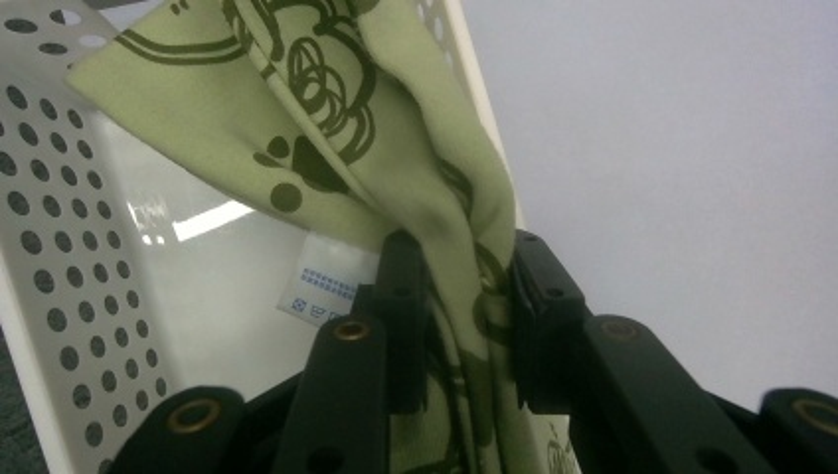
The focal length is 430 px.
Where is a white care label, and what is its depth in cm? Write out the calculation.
Pixel: (327, 291)
Opposite edges: (312, 324), (345, 246)
Apparent size = sqrt((345 - 312)**2 + (324 - 246)**2) = 85 px
Physical size ~ 2.5 cm
Distance = focal length * physical size / apparent size = 430 * 2.5 / 85 = 12.6 cm
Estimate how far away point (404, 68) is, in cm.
8.4
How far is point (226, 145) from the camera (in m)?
0.113
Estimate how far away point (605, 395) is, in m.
0.061
